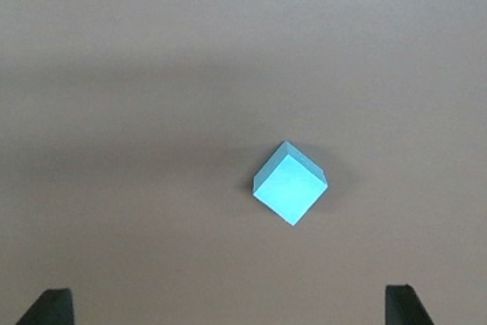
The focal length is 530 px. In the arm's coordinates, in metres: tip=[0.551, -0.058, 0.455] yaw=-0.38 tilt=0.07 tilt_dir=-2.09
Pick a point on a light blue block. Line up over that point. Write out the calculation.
Light blue block: at (288, 183)
Where the gripper would land: (256, 80)
Offset right in the image ≈ 0.033 m
Offset up in the image ≈ -0.105 m
Image right, in the arm's axes = (cos(yaw), sin(yaw)) = (cos(-0.38), sin(-0.38)) = (0.929, -0.371)
Image up, in the arm's axes = (-sin(yaw), cos(yaw)) = (0.371, 0.929)
Move = offset right · image right + offset up · image up = 0.033 · (0.929, -0.371) + (-0.105) · (0.371, 0.929) = (-0.008, -0.110) m
New position = tip + move = (0.551, -0.058) + (-0.008, -0.110) = (0.543, -0.168) m
Distance to move = √((-0.008)² + (-0.110)²) = 0.110 m
Lined up before the move (within 0.02 m)? 0.110 ≥ 0.02, so no
